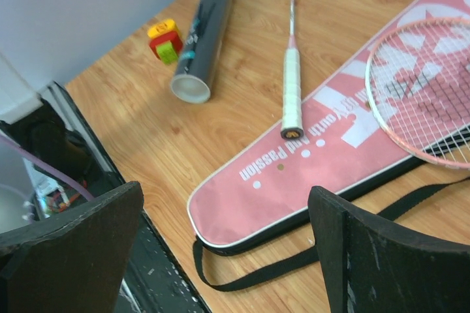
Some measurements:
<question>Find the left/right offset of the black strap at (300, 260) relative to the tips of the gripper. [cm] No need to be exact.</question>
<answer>Something like 8 cm right.</answer>
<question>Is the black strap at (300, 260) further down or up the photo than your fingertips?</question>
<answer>In the photo, the black strap at (300, 260) appears further down.</answer>
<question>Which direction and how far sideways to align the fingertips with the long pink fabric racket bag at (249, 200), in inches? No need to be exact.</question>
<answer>Around 1 in right.</answer>
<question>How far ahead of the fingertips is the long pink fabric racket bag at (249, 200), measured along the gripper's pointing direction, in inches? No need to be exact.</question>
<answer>It's 4 in.</answer>
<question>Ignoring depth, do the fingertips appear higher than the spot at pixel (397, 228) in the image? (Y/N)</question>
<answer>Y.</answer>
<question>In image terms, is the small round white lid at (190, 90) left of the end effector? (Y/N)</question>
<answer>Y</answer>
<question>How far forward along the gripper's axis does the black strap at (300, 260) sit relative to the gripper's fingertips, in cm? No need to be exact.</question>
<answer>About 3 cm, forward only.</answer>
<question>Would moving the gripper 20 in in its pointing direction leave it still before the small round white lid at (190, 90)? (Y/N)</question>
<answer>N</answer>
